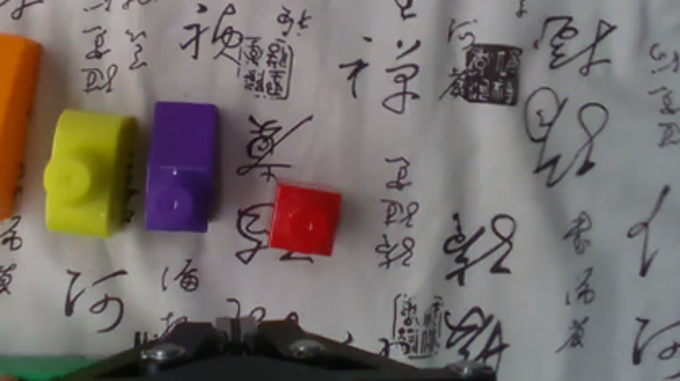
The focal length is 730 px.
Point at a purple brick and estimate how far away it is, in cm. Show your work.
Position in the image: (181, 162)
Endpoints: (149, 164), (214, 170)
Size in the image = sqrt((214 - 149)**2 + (170 - 164)**2) = 65 px
Actual size ~ 3.1 cm
Distance = focal length * actual size / size in the image = 730 * 3.1 / 65 = 34.8 cm
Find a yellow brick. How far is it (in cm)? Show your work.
Position in the image: (87, 170)
Endpoints: (77, 232), (96, 114)
Size in the image = sqrt((96 - 77)**2 + (232 - 114)**2) = 120 px
Actual size ~ 5.8 cm
Distance = focal length * actual size / size in the image = 730 * 5.8 / 120 = 35.3 cm
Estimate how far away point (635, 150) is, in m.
0.384
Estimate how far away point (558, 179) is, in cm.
38.5
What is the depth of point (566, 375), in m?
0.386
